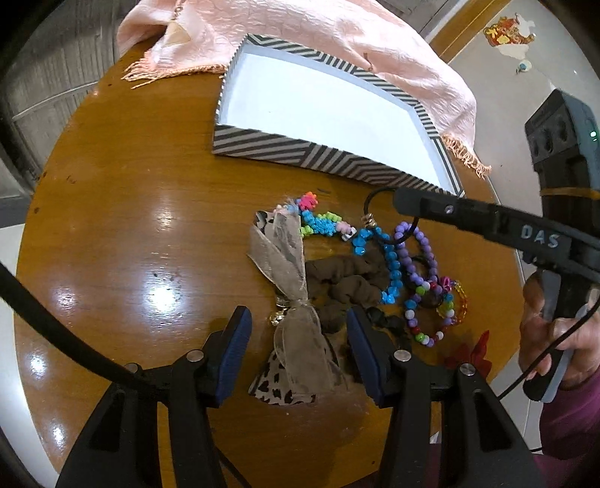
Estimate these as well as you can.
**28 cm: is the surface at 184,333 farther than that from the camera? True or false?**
False

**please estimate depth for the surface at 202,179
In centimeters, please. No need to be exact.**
Around 17 cm

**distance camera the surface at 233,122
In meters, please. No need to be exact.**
Around 0.19 m

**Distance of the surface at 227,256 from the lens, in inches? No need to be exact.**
Around 6 in

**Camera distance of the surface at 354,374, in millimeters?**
Around 162 mm

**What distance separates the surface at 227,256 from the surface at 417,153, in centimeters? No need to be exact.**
Around 32 cm

